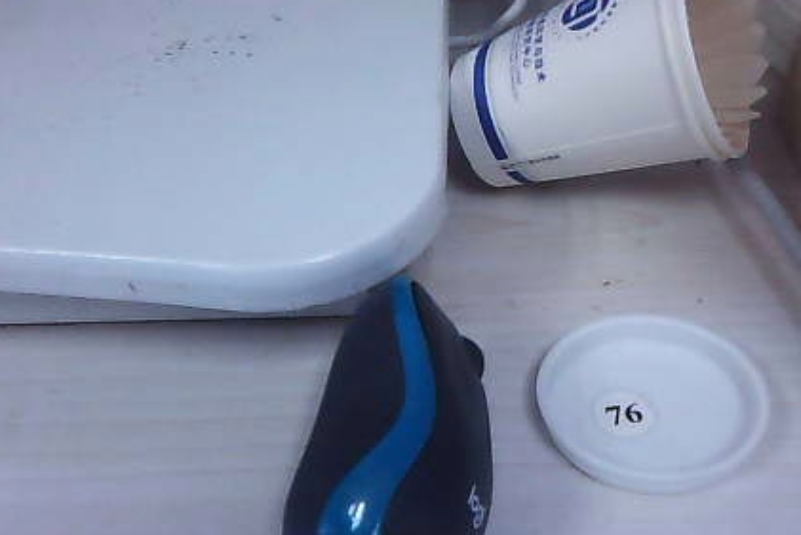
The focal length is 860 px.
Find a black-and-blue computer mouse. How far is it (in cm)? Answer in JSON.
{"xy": [387, 511], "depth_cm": 19.4}
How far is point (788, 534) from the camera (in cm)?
23.9
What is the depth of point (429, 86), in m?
0.30
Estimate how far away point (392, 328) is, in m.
0.23
